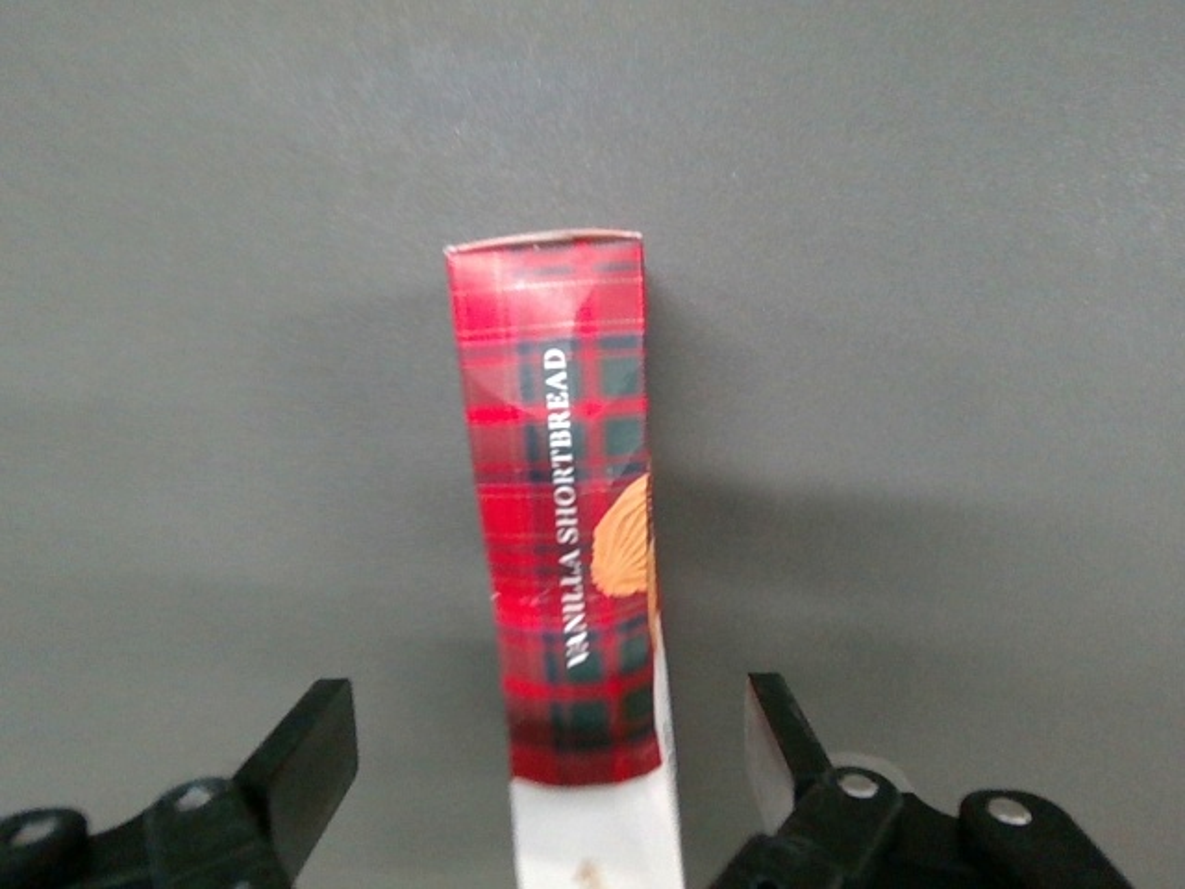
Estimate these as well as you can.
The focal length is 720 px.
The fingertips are 9.8 cm off the table.
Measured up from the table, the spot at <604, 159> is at 0.0 cm.
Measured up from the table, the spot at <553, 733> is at 10.0 cm.
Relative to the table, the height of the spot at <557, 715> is 10.0 cm.
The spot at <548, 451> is 10.0 cm above the table.
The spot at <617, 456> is 9.7 cm above the table.
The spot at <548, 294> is 9.9 cm above the table.
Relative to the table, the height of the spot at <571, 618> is 10.0 cm.
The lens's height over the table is 24.8 cm.
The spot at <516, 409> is 9.9 cm above the table.
